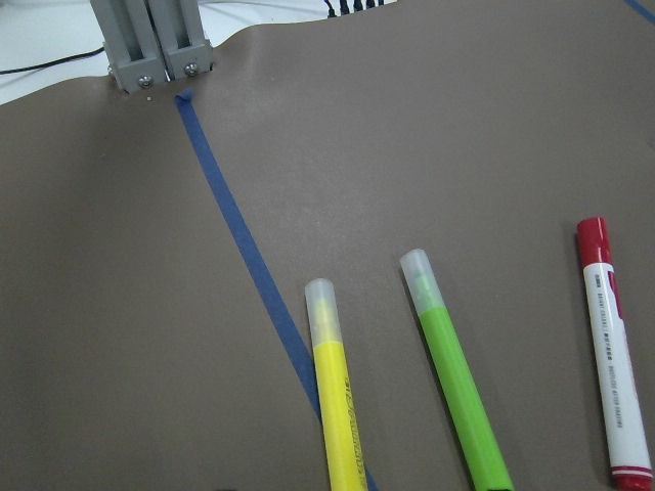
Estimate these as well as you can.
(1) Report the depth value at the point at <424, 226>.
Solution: ~28.8 centimeters
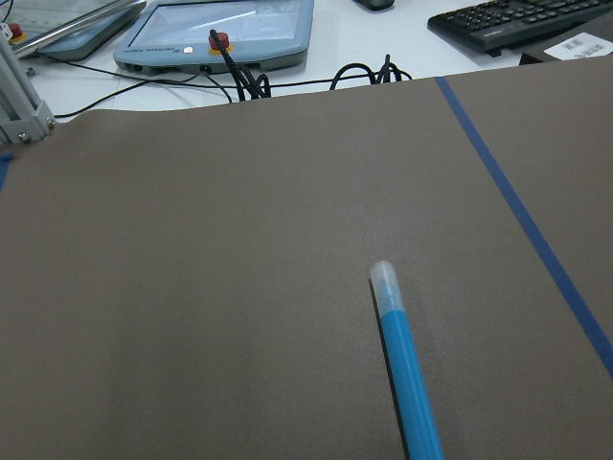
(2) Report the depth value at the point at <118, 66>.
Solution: ~68.9 centimeters
